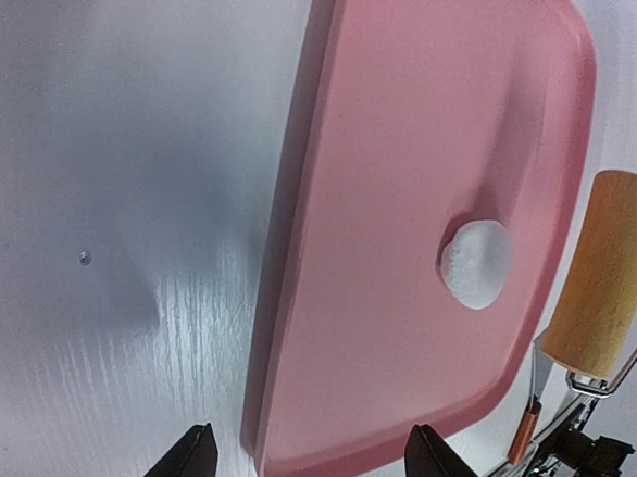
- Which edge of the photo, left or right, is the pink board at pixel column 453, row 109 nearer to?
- Right
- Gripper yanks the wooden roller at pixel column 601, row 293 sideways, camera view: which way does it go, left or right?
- Left
